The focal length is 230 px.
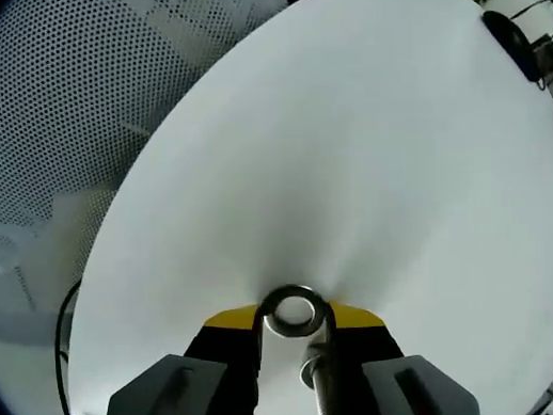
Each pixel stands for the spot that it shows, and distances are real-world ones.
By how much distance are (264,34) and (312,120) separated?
7.9 centimetres

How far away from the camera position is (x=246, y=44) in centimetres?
12.8

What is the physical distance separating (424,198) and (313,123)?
8.4 centimetres

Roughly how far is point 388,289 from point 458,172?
9.6cm

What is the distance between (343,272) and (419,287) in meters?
0.056

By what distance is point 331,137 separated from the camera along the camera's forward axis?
4.88 inches

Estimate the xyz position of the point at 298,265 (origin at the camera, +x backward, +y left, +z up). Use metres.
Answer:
(-0.124, -0.012, -0.033)

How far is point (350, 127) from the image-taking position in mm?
123

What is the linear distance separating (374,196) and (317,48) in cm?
10.7

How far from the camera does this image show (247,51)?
128mm

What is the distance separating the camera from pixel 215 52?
0.465 feet

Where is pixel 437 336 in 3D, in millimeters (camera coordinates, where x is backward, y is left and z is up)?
(-118, -121, -99)

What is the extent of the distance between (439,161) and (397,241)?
6.2cm

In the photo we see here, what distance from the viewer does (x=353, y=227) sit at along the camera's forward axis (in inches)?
4.83

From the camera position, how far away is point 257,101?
4.99 inches

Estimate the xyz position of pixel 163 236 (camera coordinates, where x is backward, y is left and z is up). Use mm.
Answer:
(-129, 71, -18)

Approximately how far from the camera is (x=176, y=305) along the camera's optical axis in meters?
0.128

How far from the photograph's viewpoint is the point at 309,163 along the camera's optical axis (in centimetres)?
12.4
